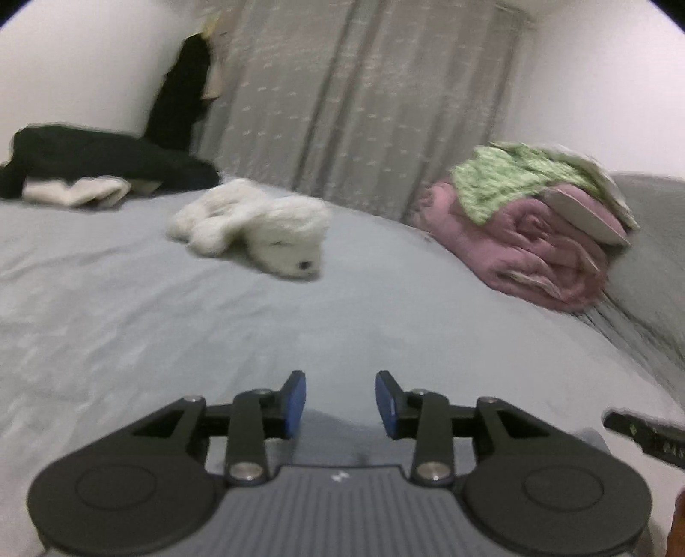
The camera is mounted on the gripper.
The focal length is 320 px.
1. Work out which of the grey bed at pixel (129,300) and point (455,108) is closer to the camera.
the grey bed at pixel (129,300)
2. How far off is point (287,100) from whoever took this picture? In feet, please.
roughly 6.2 feet
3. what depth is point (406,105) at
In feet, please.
roughly 6.3 feet
